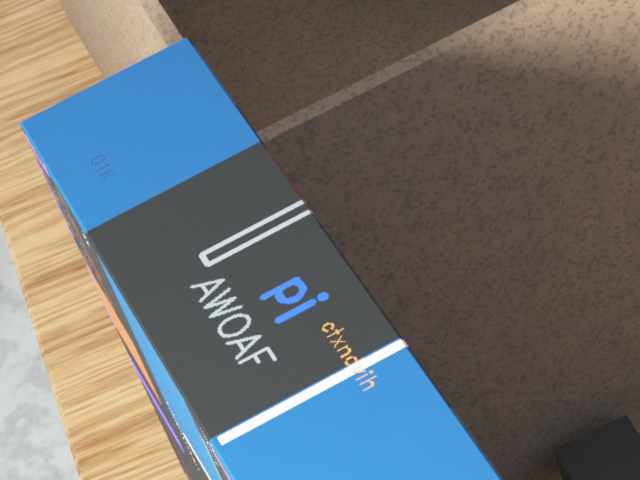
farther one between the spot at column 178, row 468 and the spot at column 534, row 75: the spot at column 178, row 468
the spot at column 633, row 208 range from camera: 0.885 m
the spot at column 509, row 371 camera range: 0.911 m
